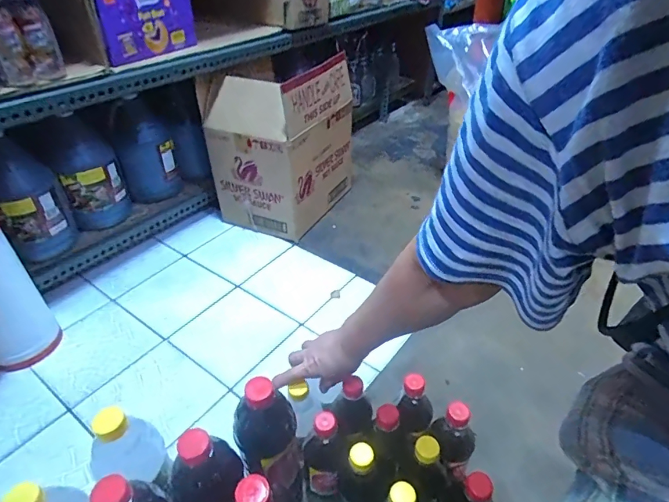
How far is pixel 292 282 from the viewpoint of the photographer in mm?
1065

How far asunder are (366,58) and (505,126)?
160.2cm

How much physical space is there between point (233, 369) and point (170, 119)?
621 mm

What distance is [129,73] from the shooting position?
0.83m

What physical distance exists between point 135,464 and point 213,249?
76.4cm

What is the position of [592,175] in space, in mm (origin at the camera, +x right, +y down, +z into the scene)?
(120, -35, 200)

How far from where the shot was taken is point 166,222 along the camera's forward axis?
1167mm

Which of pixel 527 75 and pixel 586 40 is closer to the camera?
pixel 586 40

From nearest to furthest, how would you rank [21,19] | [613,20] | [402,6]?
1. [613,20]
2. [21,19]
3. [402,6]

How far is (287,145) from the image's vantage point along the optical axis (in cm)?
97.8

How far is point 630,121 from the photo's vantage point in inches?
7.17

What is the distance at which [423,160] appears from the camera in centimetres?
151.6

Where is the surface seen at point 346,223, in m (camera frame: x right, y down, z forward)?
(0.034, -0.079, 1.235)

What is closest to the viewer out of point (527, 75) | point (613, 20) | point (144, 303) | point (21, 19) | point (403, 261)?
point (613, 20)

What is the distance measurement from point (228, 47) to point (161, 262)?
0.56 meters

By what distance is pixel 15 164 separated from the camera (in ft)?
2.64

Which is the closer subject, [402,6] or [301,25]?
[301,25]

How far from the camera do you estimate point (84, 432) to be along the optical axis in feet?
2.44

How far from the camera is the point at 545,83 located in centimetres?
21.0

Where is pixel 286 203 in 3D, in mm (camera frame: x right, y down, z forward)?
(-124, -123, 1101)

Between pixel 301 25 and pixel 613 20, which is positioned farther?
pixel 301 25

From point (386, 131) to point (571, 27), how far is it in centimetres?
163.7

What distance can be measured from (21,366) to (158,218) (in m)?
0.46
